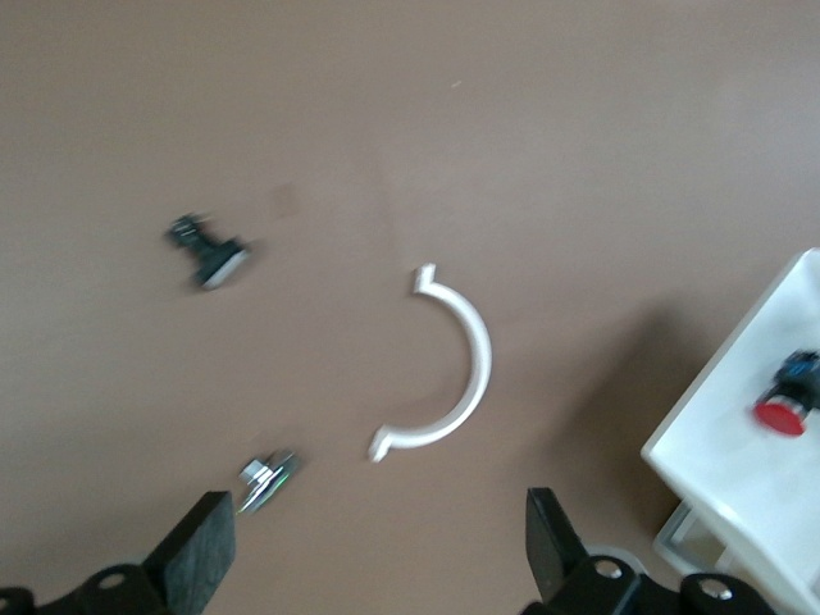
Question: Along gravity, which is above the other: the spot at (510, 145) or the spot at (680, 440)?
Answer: It's the spot at (680, 440).

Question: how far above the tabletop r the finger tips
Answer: I'd estimate 32.8cm.

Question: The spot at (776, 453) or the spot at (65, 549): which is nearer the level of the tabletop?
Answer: It's the spot at (65, 549).

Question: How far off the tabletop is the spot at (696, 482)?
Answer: Its height is 16.3cm.

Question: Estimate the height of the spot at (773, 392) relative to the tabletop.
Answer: It's 16.2cm up.

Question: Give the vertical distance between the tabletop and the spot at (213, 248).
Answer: It's 1.8cm up.

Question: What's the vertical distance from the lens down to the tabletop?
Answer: The camera is at 48.8cm.

